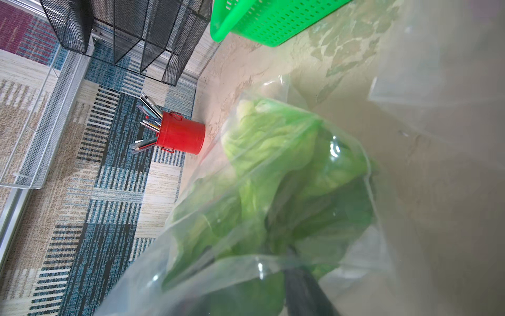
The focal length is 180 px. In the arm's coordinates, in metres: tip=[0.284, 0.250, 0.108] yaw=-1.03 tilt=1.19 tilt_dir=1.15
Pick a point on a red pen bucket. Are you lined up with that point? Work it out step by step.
Red pen bucket: at (181, 135)
Spot straight below the gripper: (348, 251)
Error right in the picture ≈ -0.365 m
Error up in the picture ≈ 0.246 m
Picture right, in the arm's axes = (cos(yaw), sin(yaw)) = (cos(-1.03), sin(-1.03)) = (0.515, -0.857)
Picture up, in the arm's axes = (-sin(yaw), cos(yaw)) = (0.857, 0.515)
Move = error right × picture right + error up × picture up = -0.365 × (0.515, -0.857) + 0.246 × (0.857, 0.515) = (0.023, 0.439) m
New position = tip + move = (0.284, 0.250) + (0.023, 0.439) = (0.307, 0.689) m
Length of the move = √(0.023² + 0.439²) = 0.440 m
Lined up (within 0.02 m)? 0.440 ≥ 0.02, so no
